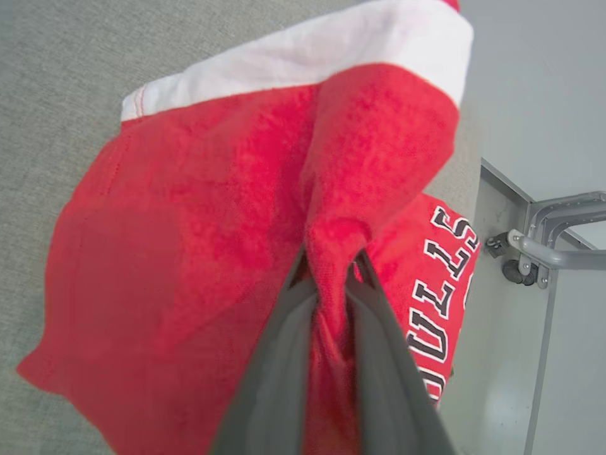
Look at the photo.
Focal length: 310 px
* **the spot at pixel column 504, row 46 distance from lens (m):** 0.46
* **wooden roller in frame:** N.
